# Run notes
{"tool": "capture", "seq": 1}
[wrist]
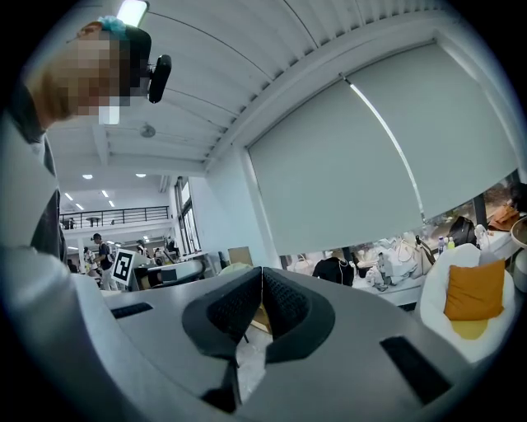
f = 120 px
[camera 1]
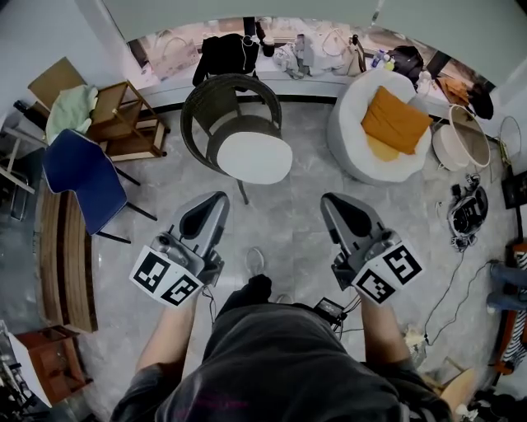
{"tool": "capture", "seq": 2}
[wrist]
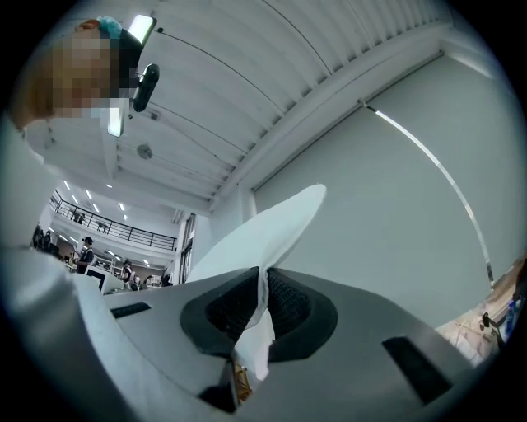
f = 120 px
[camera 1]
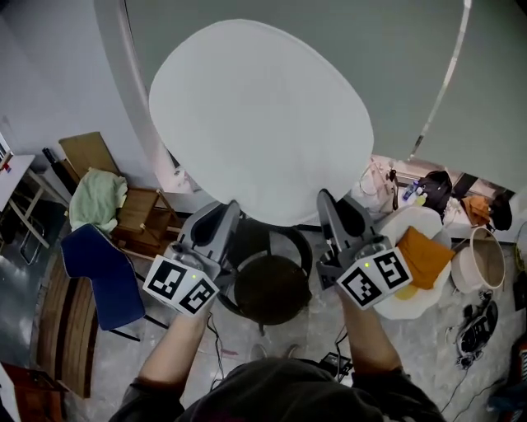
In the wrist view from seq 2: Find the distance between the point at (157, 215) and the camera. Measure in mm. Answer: Around 5688 millimetres.
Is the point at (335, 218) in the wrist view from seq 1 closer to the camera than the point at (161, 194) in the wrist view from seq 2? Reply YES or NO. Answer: YES.
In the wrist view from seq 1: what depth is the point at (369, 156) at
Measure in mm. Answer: Around 912 millimetres.
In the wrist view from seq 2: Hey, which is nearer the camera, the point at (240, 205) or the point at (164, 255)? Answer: The point at (240, 205).
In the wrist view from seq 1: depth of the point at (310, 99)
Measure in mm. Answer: Around 1191 millimetres.
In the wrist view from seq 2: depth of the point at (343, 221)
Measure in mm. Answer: Around 799 millimetres.
